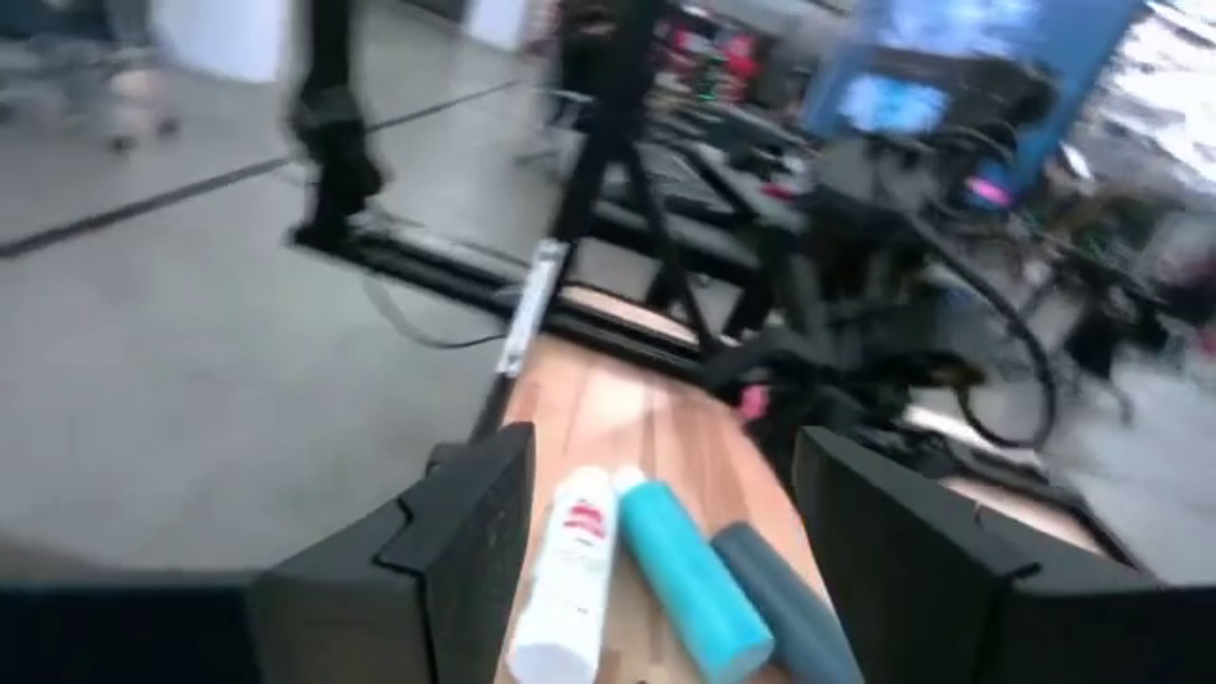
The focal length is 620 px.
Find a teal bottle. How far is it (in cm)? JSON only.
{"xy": [677, 551], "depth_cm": 41.4}
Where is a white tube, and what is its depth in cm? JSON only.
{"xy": [569, 559], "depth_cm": 36.5}
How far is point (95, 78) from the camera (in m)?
2.62
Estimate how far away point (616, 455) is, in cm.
55.3
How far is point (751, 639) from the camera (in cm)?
36.5
